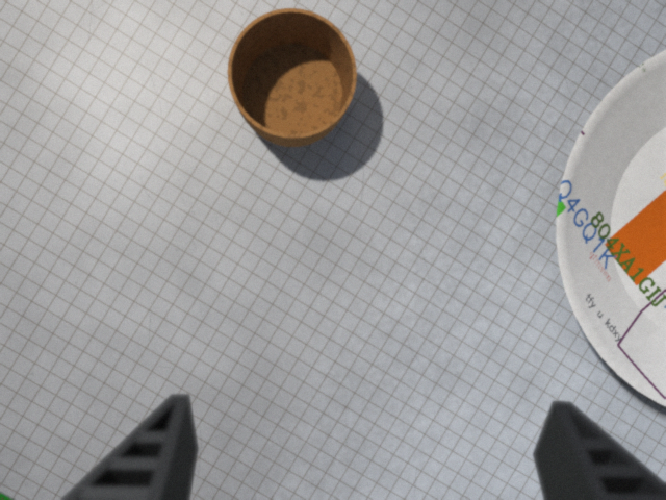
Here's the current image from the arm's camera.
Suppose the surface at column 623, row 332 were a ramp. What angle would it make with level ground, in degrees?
24
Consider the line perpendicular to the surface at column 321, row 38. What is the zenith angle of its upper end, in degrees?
88
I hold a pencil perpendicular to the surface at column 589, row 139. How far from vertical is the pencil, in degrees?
27
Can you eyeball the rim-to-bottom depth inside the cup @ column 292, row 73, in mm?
41
